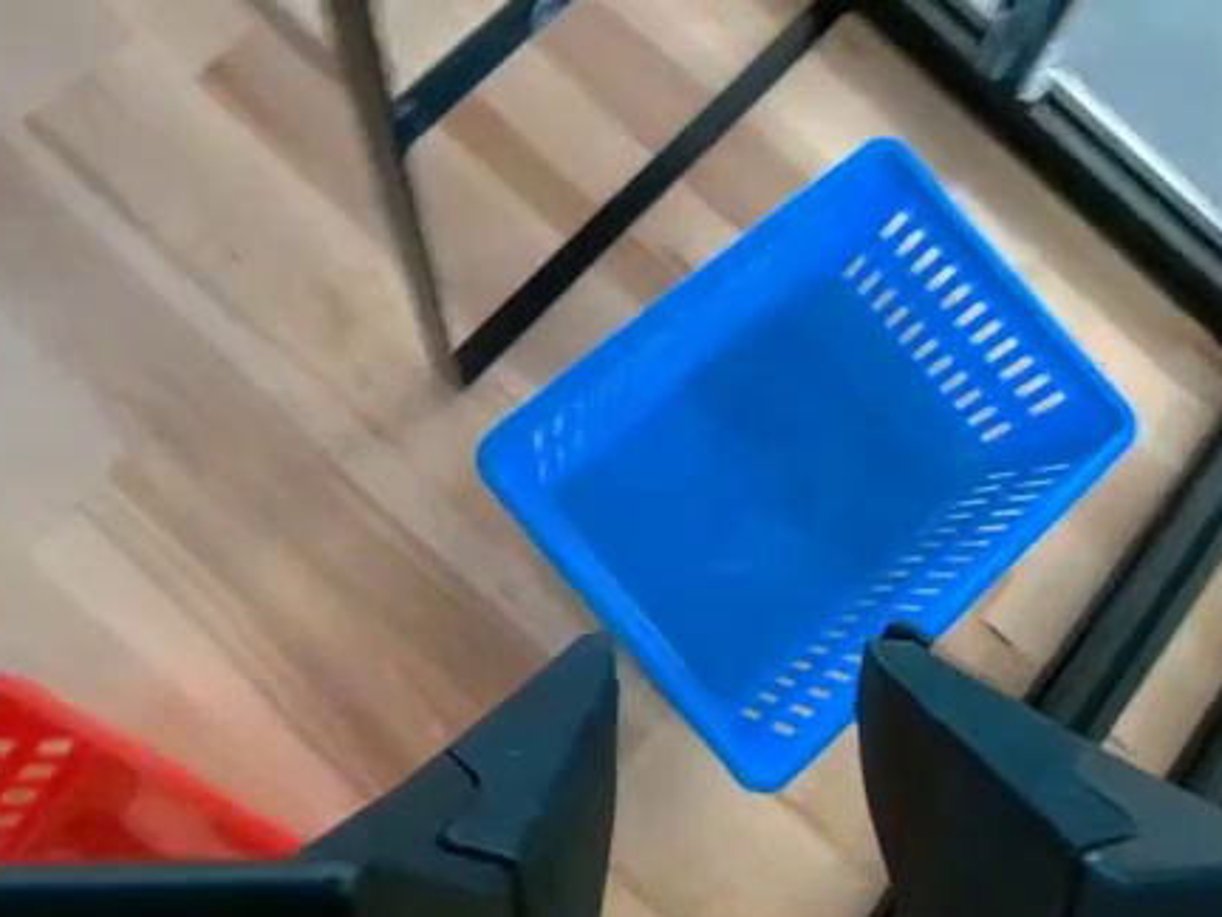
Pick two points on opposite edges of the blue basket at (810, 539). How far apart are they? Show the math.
Actual span: about 11.8 cm
Opposite edges: (673, 288), (958, 621)
Apparent span = sqrt((958 - 673)^2 + (621 - 288)^2) = 438 px
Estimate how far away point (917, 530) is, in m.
0.307
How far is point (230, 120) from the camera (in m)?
0.294
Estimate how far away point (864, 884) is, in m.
0.292
